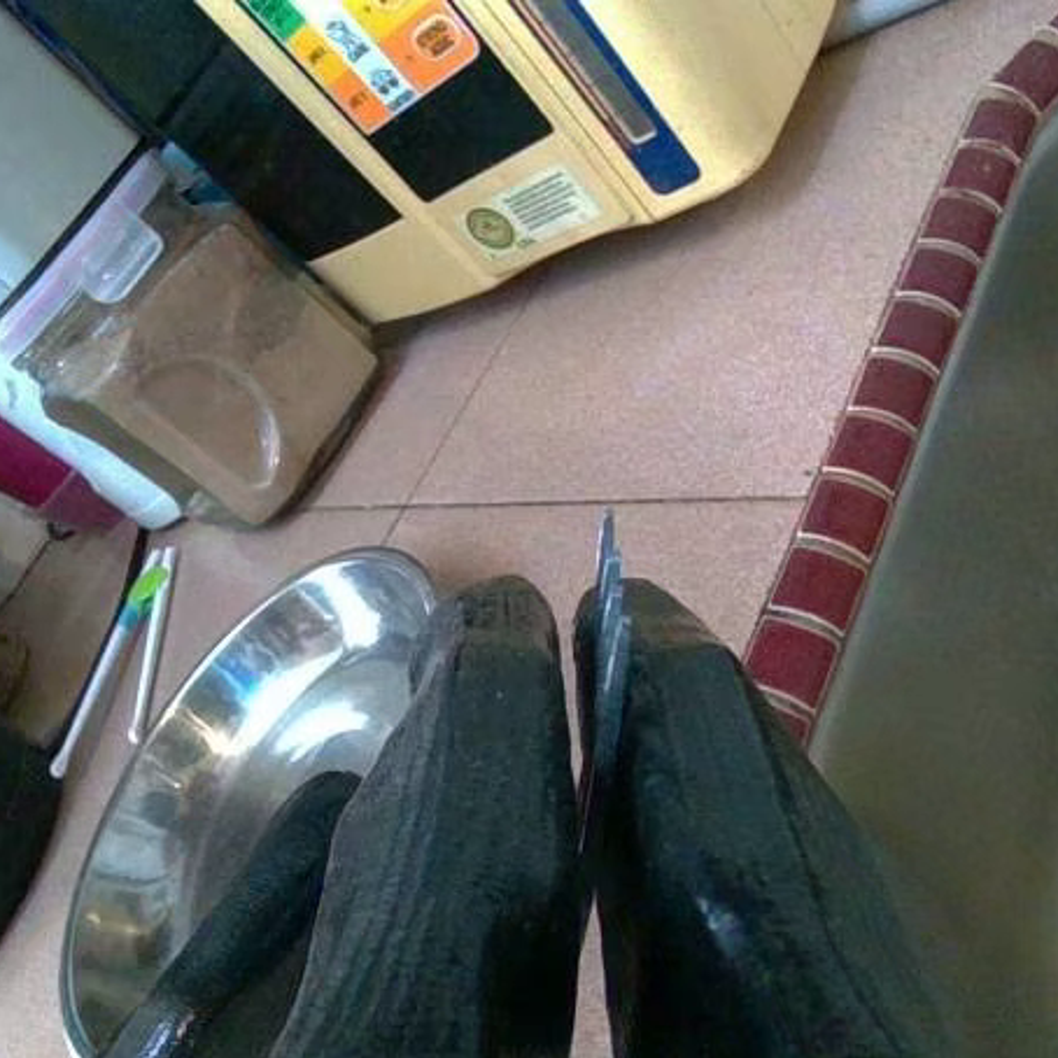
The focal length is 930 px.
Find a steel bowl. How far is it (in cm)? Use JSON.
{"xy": [299, 697], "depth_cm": 31.8}
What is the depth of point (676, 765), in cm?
6.4
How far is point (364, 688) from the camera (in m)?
0.297
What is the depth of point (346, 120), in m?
0.326
